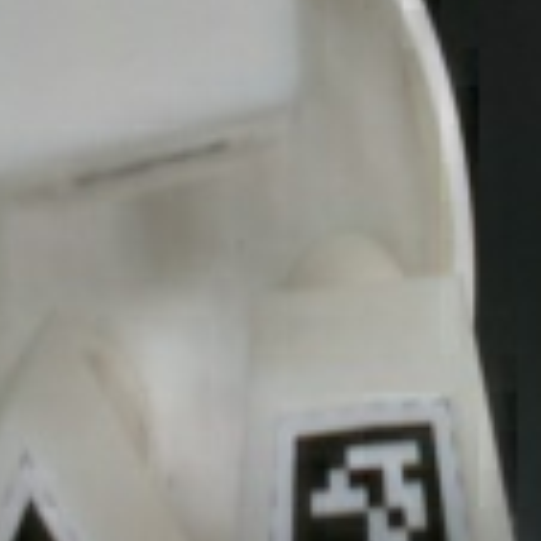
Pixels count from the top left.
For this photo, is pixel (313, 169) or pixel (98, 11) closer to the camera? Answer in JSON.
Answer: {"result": "pixel (98, 11)"}
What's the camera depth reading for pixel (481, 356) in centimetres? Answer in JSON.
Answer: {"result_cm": 17.0}
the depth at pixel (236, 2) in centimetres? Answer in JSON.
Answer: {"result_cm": 6.5}
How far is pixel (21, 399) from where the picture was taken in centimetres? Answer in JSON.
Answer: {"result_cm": 11.3}
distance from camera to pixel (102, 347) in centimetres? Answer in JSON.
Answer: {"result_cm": 15.6}
